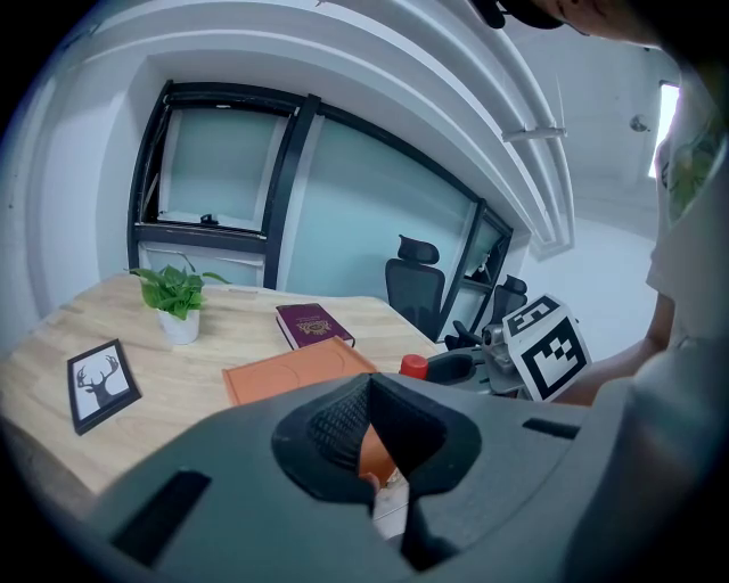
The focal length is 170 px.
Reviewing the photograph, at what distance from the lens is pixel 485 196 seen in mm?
1352

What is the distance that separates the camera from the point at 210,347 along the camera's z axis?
316mm

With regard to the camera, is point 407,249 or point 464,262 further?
point 464,262

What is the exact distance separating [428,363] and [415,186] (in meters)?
1.365

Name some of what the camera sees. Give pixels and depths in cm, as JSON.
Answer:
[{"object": "box", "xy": [291, 371], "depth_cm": 26.8}]

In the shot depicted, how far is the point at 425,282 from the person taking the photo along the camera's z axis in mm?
1116

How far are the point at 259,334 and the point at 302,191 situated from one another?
2.844 ft

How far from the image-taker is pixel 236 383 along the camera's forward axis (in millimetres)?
205

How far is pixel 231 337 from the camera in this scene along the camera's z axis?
1.236 feet

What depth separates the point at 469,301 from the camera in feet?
6.989

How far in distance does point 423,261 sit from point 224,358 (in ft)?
3.691

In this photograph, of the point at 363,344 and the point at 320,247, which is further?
the point at 320,247

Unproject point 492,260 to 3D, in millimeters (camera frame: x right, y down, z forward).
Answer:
(1771, -431, 2079)

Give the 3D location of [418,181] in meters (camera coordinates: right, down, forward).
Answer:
(0.407, -0.851, 1.177)

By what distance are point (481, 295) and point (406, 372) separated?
258.5 cm

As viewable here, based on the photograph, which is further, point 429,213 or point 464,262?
point 464,262

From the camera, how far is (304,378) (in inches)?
10.43

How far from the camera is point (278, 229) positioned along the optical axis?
0.861 metres
